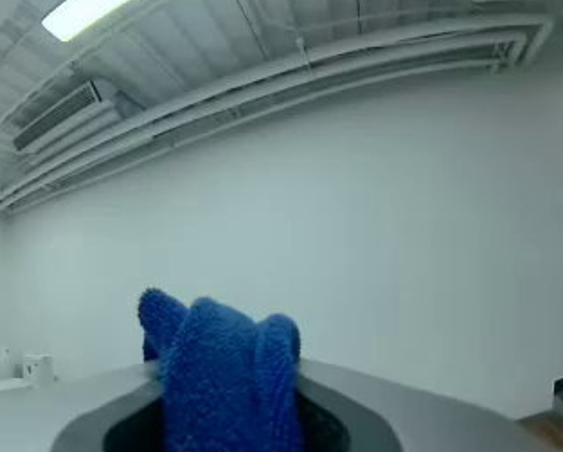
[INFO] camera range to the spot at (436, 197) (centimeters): 168.9
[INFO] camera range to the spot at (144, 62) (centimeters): 165.9
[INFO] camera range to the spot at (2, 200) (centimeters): 232.0
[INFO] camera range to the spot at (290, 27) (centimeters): 160.8
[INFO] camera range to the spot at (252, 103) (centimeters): 199.3
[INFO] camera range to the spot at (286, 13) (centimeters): 153.7
